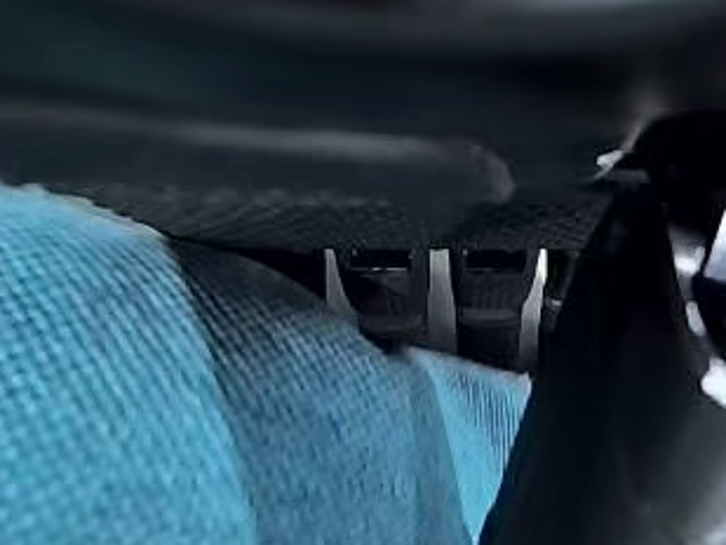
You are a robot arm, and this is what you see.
**Question:** Estimate depth: pixel (525, 97). In inches, please. Leave out the unit.
**Answer:** 2.1

**Question:** Please report the distance between the lens and pixel (400, 88). In inches, please. Leave out the unit.
**Answer:** 2.2

**Question:** Depth of pixel (590, 254) from the viewer? In inches, please. Leave out the unit.
**Answer:** 2.7

**Question:** If I'm looking through this camera, how far away is pixel (280, 189)? In inches, please. Leave out the unit.
**Answer:** 2.6

**Question:** Does pixel (269, 12) sit beyond the 1 in mark from the camera? Reply YES or NO.
**Answer:** YES

**Question:** Tell me if pixel (36, 64) is nearer to the camera than 5 in. Reply YES or NO.
**Answer:** YES

**Question:** Tell me the distance between pixel (280, 189) and pixel (588, 482). In inches, please. Leave out the unit.
**Answer:** 1.5

**Question:** Checking: how far is pixel (588, 482) from my camera right now? In inches, please. Leave out the unit.
**Answer:** 2.4

